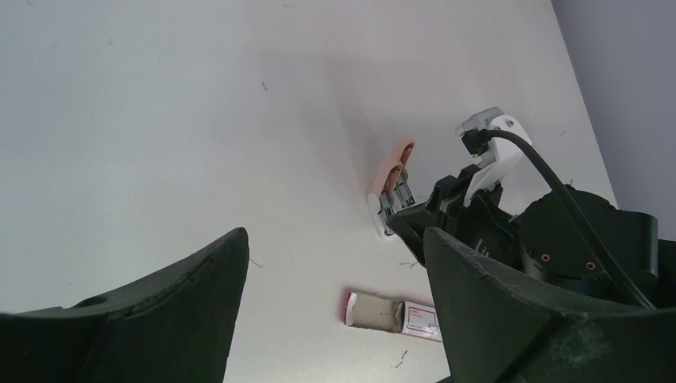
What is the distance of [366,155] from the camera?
466 millimetres

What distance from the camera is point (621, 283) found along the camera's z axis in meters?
0.18

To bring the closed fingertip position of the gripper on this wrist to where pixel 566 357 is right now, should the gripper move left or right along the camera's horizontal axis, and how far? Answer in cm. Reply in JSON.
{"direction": "right", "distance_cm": 4.0}

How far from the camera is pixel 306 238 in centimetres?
40.4

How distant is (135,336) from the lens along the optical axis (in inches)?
2.63

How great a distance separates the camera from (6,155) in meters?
0.30

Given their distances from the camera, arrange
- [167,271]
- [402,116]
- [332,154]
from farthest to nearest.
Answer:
[402,116], [332,154], [167,271]

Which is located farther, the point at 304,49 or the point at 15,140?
the point at 304,49

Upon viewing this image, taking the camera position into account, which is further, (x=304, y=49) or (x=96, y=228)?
(x=304, y=49)

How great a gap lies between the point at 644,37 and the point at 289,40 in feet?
2.37

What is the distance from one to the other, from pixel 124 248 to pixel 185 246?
5.3cm

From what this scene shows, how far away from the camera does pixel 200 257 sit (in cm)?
10.7

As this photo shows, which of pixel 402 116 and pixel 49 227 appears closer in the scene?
pixel 49 227

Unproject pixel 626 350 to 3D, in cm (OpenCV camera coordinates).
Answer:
(4.1, 2.2, 4.9)

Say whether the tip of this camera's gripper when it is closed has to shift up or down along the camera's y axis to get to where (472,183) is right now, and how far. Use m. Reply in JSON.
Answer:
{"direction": "up", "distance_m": 0.027}

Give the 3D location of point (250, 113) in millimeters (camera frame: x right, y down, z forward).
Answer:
(-108, -96, 410)

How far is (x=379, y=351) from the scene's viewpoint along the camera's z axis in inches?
16.20

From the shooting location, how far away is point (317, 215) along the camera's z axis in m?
0.42

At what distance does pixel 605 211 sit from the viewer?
20.5cm

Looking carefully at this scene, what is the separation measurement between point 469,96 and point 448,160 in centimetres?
13.8

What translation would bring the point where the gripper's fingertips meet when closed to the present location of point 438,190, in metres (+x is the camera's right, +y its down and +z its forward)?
(0.090, -0.021, 0.161)

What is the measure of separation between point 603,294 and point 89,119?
444 mm

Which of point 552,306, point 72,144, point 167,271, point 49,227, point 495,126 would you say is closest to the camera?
point 552,306

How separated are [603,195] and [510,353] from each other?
791 mm

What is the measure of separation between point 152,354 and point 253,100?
1.241 ft

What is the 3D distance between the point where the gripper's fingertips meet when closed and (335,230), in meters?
0.27

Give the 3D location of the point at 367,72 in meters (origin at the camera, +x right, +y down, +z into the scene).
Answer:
(0.038, -0.178, 0.500)
